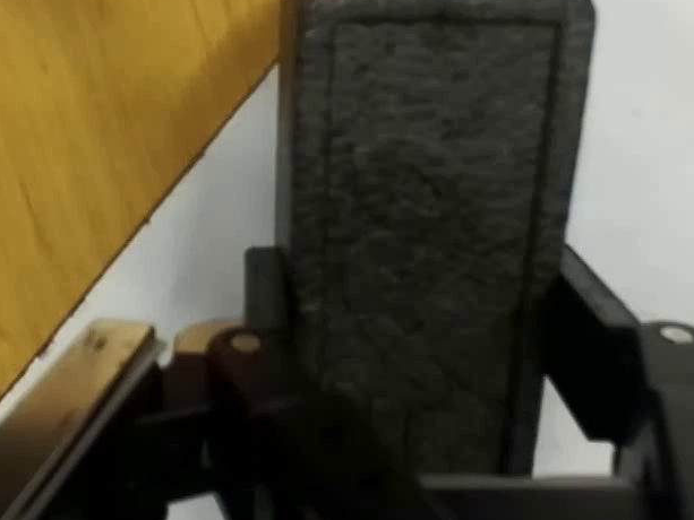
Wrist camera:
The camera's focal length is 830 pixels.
[request] How far is the black eraser at [434, 154] from where the picture was taken? Use a full sentence.
[reply] The range from the camera to the black eraser at [434, 154] is 5.7 inches.
[request] How far do you reckon the point at [467, 266] is from the black eraser at [434, 154]? Use a full sentence.
[reply] The Euclidean distance from the point at [467, 266] to the black eraser at [434, 154] measures 0.9 inches.
[request] What's the 3D distance the point at [519, 207] to the point at [507, 50]? Use a full sentence.
[reply] The distance separating the point at [519, 207] and the point at [507, 50] is roughly 1.1 inches.
[request] Could you estimate how far the point at [467, 266] is from the camera? Use a full sentence.
[reply] The point at [467, 266] lies at roughly 6.0 inches from the camera.
[request] Which one's further back, the point at [8, 5] or the point at [507, 50]? Use a full sentence.
[reply] Of the point at [8, 5] and the point at [507, 50], the camera is farther from the point at [8, 5].
[request] Estimate the camera's range to the point at [519, 207]. Use a full sentence.
[reply] Along the camera's viewing axis, the point at [519, 207] is 5.9 inches out.
